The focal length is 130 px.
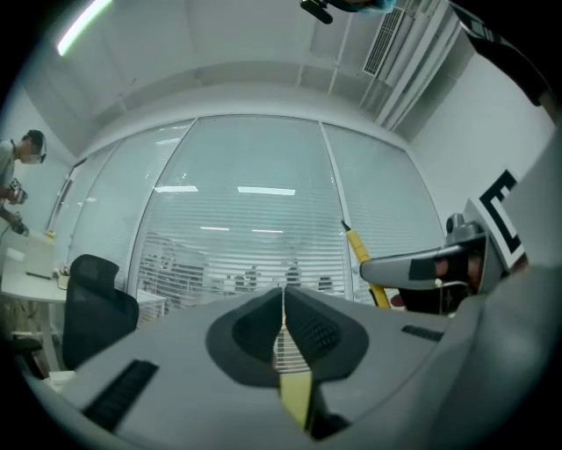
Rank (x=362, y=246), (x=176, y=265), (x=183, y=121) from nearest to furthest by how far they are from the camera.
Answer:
(x=362, y=246) → (x=176, y=265) → (x=183, y=121)

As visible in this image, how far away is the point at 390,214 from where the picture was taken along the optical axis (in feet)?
2.26

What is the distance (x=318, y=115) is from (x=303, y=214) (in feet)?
3.48

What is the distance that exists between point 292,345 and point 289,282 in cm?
26.8

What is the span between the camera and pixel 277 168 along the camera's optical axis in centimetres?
71.0

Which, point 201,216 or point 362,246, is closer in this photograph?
point 362,246

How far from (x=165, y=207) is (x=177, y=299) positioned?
0.45 meters

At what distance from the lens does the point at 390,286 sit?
0.349ft

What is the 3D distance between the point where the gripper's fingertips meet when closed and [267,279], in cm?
43.6

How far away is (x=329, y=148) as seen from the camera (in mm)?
818

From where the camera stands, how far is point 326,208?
647mm

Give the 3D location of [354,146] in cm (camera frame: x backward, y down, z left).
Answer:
(-88.5, -62.5, -57.2)

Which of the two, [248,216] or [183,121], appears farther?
[183,121]

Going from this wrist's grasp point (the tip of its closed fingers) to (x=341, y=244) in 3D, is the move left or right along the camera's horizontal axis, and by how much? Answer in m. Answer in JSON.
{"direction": "right", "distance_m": 0.267}

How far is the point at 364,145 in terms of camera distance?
0.92 m

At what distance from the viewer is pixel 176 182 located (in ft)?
2.01

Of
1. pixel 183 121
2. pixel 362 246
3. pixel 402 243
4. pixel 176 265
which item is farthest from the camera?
pixel 183 121

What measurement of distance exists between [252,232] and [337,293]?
454mm

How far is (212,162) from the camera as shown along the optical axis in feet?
2.25

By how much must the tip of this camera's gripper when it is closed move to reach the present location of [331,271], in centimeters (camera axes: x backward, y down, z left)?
(-43.1, 14.9, -20.7)

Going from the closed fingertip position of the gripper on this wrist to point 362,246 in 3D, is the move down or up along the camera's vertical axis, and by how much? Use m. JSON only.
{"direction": "up", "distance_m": 0.027}

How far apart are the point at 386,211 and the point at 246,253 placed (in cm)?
83.5

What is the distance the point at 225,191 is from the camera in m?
0.62

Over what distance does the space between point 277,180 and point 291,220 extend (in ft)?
0.77

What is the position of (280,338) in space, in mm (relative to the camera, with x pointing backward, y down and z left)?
(-428, 451, 7)

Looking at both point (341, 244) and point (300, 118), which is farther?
point (300, 118)

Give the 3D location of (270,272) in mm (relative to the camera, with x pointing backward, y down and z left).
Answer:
(-519, 192, 46)
